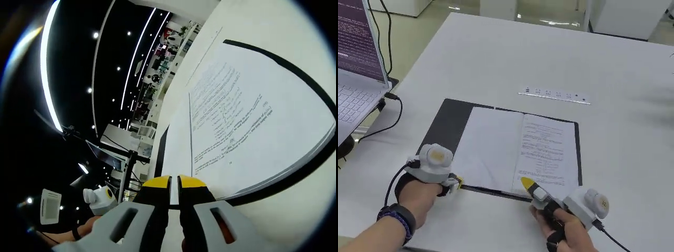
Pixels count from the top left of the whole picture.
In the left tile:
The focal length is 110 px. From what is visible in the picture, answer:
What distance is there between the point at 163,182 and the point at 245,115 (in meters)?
0.108

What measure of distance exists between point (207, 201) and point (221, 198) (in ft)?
0.155

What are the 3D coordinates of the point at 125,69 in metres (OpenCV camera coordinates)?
(-2.085, -2.644, 4.161)

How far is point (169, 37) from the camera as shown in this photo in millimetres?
3318

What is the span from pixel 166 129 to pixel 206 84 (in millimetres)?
300

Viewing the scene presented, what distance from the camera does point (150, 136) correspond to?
347.2 centimetres

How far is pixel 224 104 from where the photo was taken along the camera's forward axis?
0.146 metres

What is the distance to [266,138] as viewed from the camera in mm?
69

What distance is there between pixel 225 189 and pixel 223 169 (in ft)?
0.080

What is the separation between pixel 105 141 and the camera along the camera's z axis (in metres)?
4.071

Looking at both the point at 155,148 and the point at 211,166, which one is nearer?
the point at 211,166

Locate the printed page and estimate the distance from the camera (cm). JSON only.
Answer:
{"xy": [252, 121], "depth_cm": 9.1}

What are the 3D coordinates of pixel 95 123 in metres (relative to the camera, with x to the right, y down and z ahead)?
(-2.869, -0.183, 3.423)

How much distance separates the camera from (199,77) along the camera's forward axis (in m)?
0.277

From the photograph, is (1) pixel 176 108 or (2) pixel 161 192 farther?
(1) pixel 176 108

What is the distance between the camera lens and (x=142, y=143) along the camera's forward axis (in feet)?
13.816

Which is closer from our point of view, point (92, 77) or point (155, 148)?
point (155, 148)

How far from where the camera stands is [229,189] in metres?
0.088
